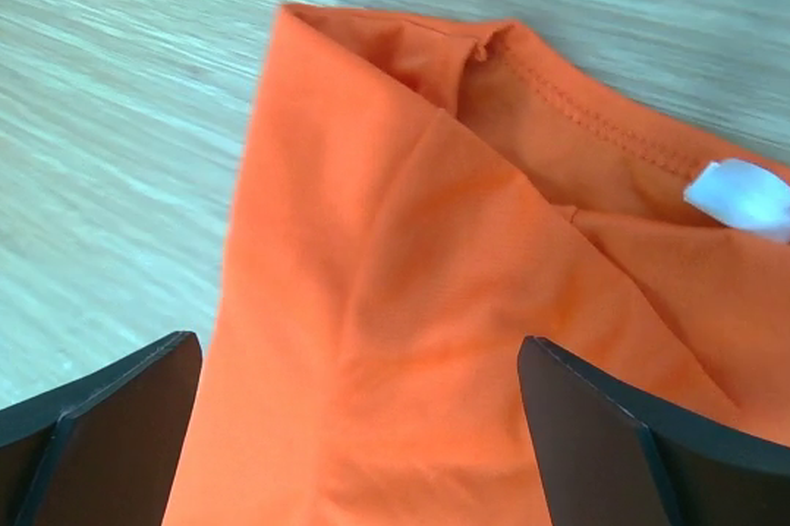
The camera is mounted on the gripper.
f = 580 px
Is the orange cloth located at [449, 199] to the gripper's left or to its right? Reply in plain English. Horizontally, the orange cloth is offset from the gripper to the right.
